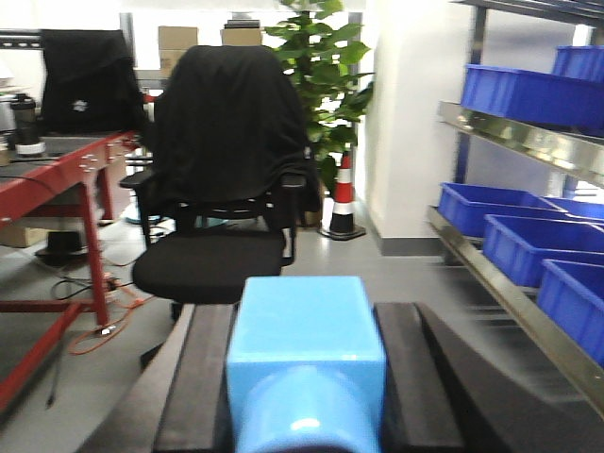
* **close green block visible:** no
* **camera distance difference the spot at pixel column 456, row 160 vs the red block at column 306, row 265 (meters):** no red block in this image
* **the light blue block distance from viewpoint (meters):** 0.08
